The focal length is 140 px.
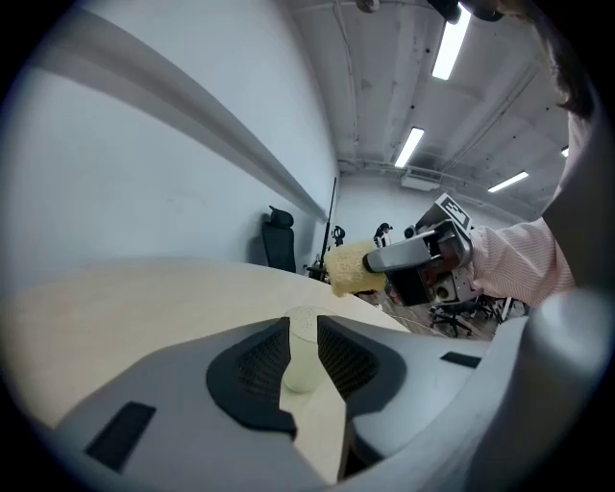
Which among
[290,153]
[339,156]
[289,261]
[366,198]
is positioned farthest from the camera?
[366,198]

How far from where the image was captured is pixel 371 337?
0.068 metres

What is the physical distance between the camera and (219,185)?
75.5cm

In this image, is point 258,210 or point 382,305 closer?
point 258,210

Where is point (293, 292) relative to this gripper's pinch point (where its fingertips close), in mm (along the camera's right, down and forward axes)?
(-43, 116, 378)

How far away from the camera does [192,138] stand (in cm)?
49.8

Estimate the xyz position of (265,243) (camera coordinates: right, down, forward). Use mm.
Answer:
(-283, -1, 1061)

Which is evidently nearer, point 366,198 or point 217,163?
point 217,163

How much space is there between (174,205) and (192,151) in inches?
10.75

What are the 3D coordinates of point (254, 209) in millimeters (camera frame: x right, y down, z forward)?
(-396, -270, 1115)

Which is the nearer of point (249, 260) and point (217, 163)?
point (217, 163)

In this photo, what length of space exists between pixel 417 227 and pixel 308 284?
465 millimetres

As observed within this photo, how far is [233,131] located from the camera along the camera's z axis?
65.1 centimetres

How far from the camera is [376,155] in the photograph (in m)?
2.999

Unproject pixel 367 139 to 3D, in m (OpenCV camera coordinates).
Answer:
(1.358, -2.215, 2.564)

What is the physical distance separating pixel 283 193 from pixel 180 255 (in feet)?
3.812

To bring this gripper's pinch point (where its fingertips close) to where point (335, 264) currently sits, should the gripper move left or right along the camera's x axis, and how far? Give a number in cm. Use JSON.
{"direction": "right", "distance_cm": 3.1}

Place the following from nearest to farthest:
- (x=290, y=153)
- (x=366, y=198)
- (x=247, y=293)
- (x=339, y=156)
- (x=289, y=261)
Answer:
1. (x=247, y=293)
2. (x=290, y=153)
3. (x=289, y=261)
4. (x=339, y=156)
5. (x=366, y=198)

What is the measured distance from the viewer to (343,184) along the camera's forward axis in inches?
162.59

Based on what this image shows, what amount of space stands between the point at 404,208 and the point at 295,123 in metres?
3.693

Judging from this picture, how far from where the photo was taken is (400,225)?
3.517 meters

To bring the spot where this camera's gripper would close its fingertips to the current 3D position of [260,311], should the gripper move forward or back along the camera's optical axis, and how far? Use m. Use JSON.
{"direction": "forward", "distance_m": 0.216}

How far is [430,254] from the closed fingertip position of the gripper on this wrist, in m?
0.145

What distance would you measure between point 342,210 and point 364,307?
3981 mm

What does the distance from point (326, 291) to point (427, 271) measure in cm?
41.1

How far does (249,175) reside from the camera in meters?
0.967

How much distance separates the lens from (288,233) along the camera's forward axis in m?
1.429
